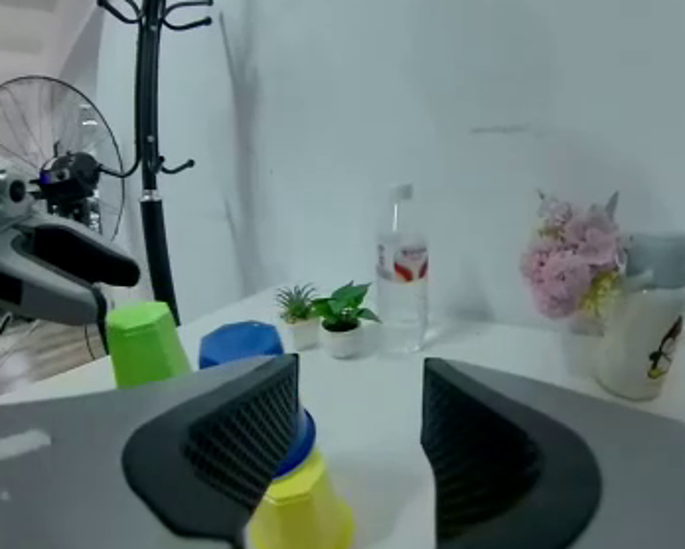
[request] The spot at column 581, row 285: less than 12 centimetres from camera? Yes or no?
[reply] no
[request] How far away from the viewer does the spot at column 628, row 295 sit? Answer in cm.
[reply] Its depth is about 21 centimetres.
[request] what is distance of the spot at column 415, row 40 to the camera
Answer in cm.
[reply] Approximately 38 centimetres.
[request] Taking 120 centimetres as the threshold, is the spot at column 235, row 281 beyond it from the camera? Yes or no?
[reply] no
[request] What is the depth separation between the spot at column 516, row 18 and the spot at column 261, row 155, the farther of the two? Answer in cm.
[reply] It's 35 centimetres deeper.
